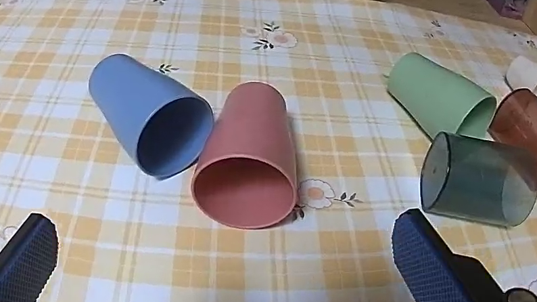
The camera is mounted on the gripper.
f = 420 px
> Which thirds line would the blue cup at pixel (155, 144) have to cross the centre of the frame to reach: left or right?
right
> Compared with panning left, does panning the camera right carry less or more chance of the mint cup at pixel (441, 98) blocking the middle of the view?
more
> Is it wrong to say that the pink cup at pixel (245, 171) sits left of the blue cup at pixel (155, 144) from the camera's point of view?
yes
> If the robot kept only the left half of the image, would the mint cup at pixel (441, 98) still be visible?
no
